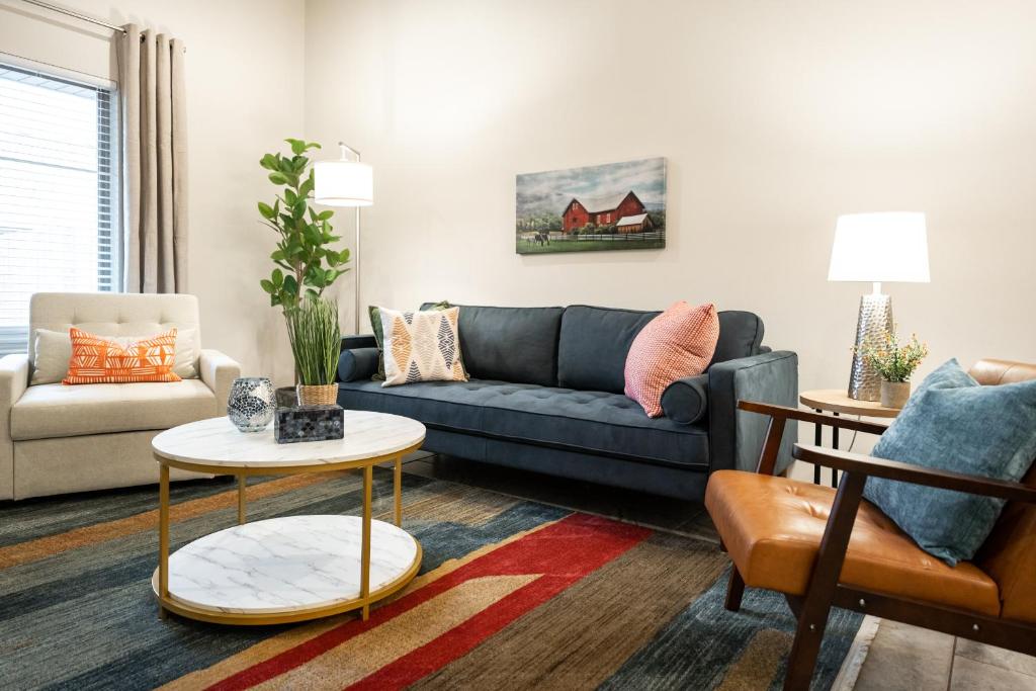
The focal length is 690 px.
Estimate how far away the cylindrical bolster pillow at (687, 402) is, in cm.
246.9
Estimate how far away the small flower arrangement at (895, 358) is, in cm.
245.5
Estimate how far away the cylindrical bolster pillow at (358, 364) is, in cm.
355.7
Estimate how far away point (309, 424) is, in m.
1.955
